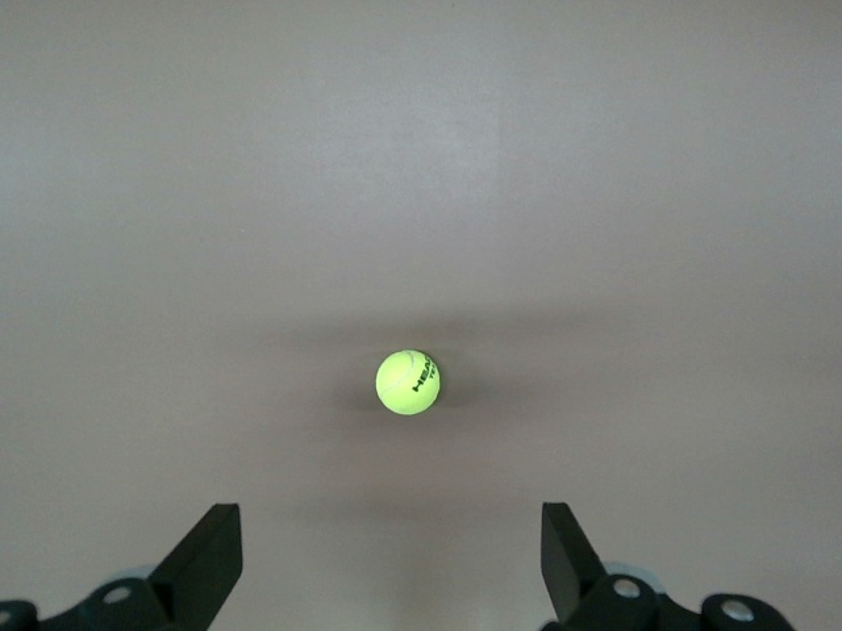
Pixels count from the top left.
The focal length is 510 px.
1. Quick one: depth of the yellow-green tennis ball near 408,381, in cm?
47.7 cm.
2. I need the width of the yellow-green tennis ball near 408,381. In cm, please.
6.1 cm.
